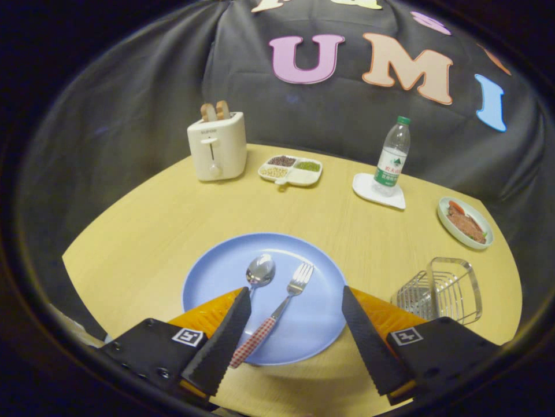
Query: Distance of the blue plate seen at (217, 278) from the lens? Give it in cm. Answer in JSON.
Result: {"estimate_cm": 23.7}
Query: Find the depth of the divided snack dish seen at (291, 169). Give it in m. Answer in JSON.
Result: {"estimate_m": 0.490}
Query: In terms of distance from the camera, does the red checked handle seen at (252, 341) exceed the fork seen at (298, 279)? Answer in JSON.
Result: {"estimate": false}
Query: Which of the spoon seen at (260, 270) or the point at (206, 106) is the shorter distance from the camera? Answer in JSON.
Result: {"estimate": "spoon seen at (260, 270)"}
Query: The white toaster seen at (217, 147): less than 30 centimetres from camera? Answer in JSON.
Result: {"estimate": false}
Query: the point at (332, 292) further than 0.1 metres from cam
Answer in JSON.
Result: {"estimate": true}
